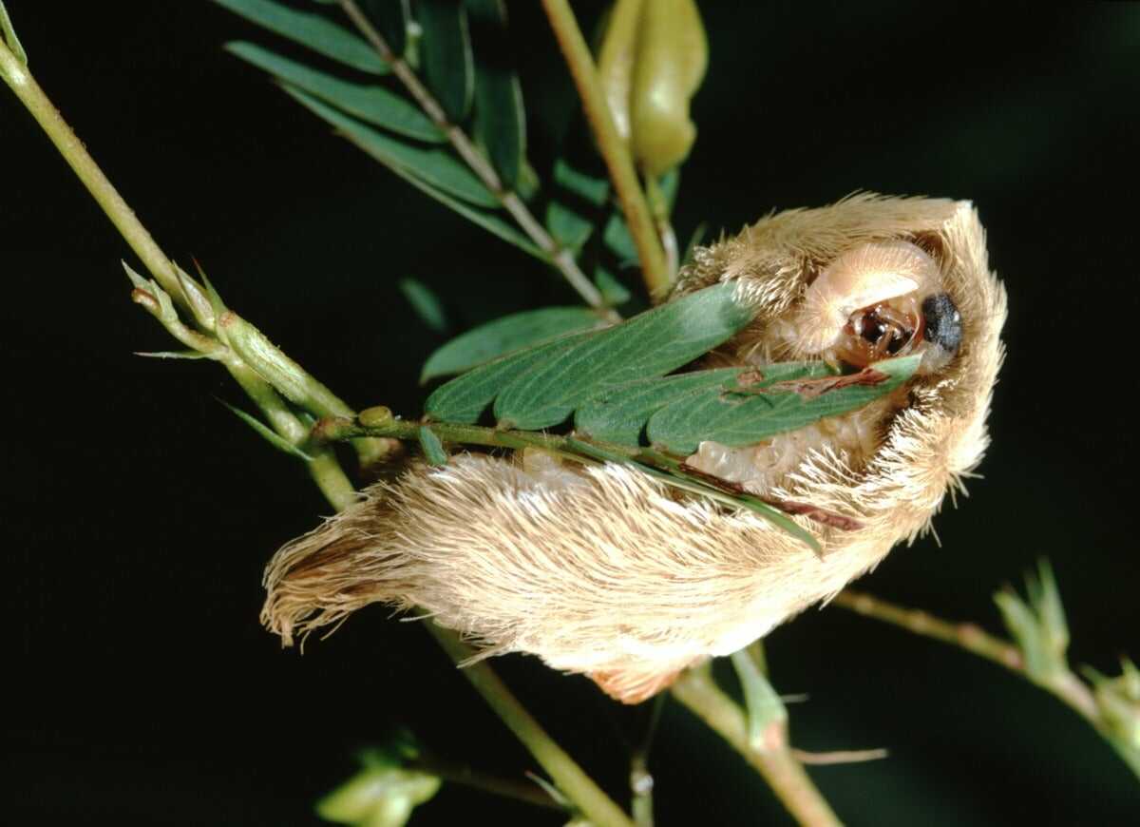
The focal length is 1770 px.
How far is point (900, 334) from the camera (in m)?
0.07
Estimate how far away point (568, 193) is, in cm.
8.3
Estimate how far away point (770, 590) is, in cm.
6.6
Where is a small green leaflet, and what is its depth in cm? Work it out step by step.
Location: (592, 361)
Edges: (432, 416), (749, 309)
Size in the image = √((749 − 432)² + (416 − 309)²) = 335 px
Physical size ≈ 1.2 cm
Distance from the camera = focal length × physical size ÷ size in the image = 1770 × 1.2 ÷ 335 = 6.3 cm
